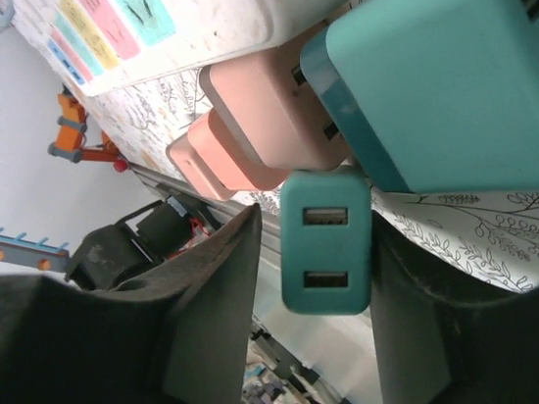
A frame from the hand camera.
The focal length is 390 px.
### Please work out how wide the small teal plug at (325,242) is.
roughly 0.027 m

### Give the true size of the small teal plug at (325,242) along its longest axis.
roughly 0.042 m

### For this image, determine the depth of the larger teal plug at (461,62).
roughly 0.055 m

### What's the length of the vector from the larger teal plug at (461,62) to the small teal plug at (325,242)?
roughly 0.070 m

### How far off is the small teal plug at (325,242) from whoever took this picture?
roughly 0.112 m

